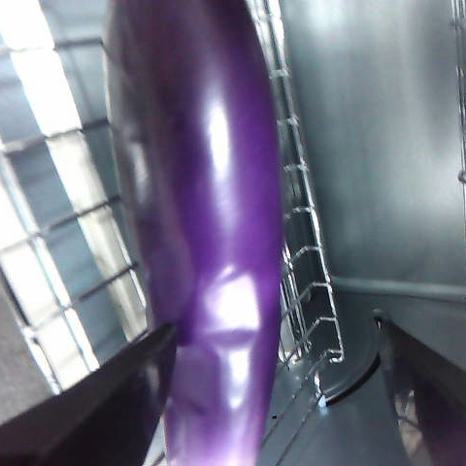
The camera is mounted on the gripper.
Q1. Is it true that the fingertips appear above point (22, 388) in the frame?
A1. yes

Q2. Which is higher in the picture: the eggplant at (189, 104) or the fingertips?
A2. the eggplant at (189, 104)

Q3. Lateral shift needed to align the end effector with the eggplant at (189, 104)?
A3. 21 millimetres left

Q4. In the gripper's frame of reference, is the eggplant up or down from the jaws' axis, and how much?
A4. 63 millimetres up

